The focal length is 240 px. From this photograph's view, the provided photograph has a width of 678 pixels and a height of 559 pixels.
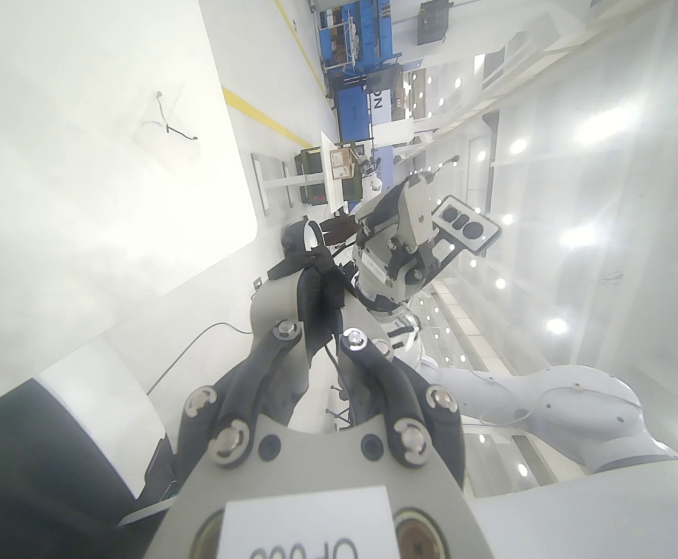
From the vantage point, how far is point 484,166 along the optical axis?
6016 mm

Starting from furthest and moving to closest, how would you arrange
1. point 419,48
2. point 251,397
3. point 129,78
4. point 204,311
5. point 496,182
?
point 496,182, point 419,48, point 204,311, point 129,78, point 251,397

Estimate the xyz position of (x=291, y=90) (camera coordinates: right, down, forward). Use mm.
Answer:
(-613, -2416, 2986)

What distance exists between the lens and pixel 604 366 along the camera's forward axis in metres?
3.958

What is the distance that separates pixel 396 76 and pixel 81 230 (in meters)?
6.858

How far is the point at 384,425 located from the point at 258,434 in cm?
3.5

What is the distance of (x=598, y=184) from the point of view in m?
3.845

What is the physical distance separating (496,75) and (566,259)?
3919 millimetres

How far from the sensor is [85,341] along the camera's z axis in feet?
0.693

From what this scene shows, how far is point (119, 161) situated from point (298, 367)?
32.6 cm

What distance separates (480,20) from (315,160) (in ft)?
15.363

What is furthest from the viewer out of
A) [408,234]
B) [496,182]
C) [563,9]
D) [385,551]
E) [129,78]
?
[496,182]

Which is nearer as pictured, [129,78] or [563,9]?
[129,78]

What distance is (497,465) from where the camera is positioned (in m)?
4.436

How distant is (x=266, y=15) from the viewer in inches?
93.60

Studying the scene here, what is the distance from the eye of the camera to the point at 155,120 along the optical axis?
0.303m

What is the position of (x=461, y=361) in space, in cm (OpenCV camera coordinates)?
(290.8, 196.8, 591.1)

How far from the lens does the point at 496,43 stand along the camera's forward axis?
461.8 centimetres

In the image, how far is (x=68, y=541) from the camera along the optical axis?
370 millimetres

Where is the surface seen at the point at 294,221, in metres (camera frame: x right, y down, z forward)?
(-0.541, -0.698, 2.799)

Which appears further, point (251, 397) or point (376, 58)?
point (376, 58)

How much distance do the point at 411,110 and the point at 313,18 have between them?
305.3 cm
